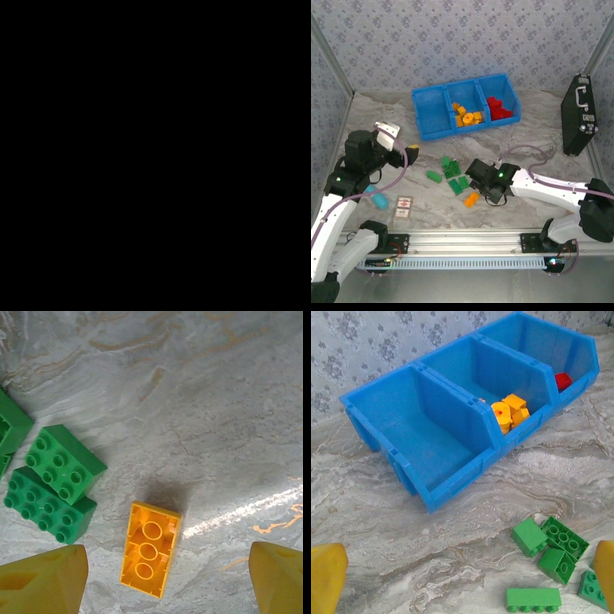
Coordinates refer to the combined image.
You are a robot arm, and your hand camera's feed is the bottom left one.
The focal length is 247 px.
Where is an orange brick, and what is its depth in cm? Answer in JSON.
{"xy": [150, 549], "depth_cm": 16.3}
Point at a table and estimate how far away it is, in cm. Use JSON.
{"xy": [248, 406], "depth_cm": 14.0}
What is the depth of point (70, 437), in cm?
17.4
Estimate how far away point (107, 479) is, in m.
0.179
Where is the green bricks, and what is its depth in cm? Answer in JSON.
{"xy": [59, 469], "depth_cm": 16.9}
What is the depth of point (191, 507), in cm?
16.5
